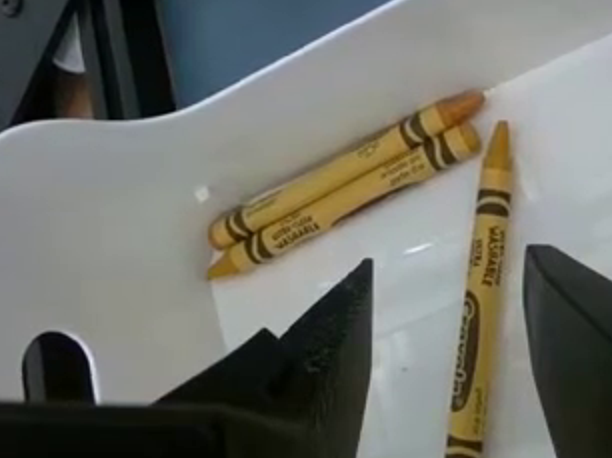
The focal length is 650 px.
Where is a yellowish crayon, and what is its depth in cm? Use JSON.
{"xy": [445, 149], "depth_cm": 17.3}
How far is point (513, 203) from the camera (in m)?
0.171
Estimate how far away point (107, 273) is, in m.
0.165
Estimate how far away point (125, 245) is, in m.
0.171
